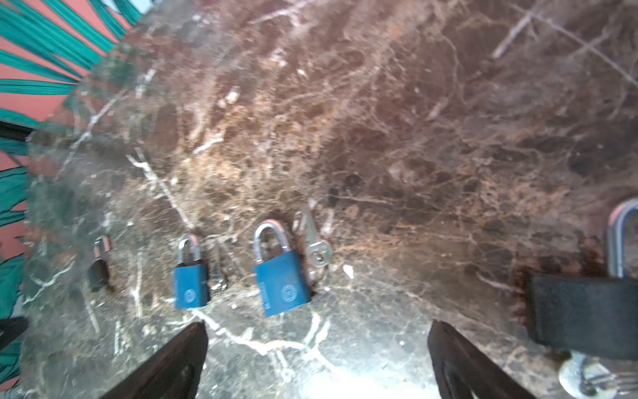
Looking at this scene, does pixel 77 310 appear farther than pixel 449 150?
Yes

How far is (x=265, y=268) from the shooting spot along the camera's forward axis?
6.30 inches

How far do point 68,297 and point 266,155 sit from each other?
0.442m

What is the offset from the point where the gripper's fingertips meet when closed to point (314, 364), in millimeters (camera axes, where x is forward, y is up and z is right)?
(60, -51, 0)

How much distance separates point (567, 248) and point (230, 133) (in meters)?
0.233

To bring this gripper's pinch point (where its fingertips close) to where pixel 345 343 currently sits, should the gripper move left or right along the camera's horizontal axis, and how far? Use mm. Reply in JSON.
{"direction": "right", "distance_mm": 20}

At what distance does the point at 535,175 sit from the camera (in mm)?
106

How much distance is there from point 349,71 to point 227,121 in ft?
0.395

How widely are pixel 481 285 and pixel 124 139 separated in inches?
16.19

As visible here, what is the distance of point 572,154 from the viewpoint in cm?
10.1

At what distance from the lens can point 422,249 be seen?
12.7 centimetres

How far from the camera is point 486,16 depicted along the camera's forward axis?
0.119 m

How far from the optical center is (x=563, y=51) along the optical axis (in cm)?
10.4

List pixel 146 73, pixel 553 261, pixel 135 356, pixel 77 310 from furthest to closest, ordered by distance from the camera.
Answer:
1. pixel 77 310
2. pixel 146 73
3. pixel 135 356
4. pixel 553 261

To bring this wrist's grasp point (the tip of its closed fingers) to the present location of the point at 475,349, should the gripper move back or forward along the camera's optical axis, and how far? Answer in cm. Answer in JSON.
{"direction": "back", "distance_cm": 2.2}

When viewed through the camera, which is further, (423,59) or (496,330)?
(423,59)

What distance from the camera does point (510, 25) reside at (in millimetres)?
114

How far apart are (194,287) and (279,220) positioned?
10.0cm

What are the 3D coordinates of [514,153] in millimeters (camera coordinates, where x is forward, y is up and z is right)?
(110, 25, 98)

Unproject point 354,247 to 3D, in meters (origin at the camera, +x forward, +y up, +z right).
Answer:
(0.145, -0.025, 0.024)

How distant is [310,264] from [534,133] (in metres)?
0.140

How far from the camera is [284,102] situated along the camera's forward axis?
17.8cm

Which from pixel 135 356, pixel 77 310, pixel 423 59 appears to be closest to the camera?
pixel 423 59

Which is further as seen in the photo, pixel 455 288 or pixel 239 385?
pixel 239 385

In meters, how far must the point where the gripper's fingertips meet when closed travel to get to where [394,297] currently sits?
0.061

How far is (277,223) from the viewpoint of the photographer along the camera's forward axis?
0.163 meters

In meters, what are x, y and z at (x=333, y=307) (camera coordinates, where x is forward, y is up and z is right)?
(0.150, -0.063, 0.011)
